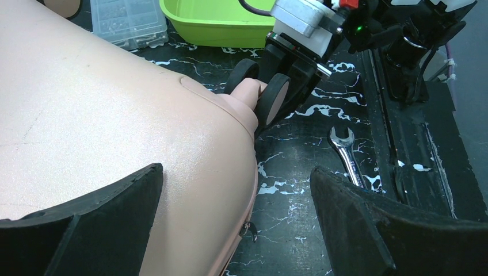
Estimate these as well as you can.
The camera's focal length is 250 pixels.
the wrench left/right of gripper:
right
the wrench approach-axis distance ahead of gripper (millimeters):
177
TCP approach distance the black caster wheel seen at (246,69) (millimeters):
113
